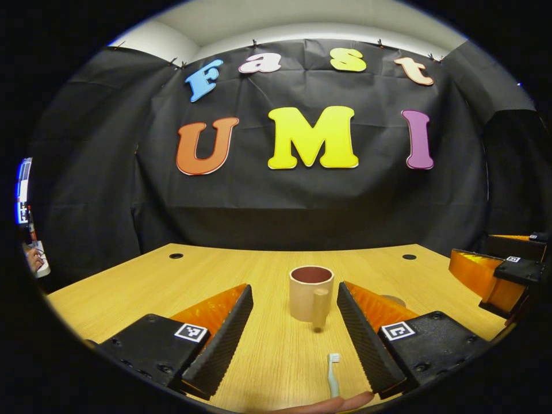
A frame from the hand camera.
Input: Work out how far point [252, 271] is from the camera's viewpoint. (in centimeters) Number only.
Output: 48
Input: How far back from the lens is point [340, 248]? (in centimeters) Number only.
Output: 64
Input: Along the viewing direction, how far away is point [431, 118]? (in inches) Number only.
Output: 20
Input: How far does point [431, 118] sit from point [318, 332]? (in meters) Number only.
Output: 0.99
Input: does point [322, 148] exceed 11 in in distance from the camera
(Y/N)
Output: Y
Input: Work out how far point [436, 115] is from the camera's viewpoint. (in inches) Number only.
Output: 20
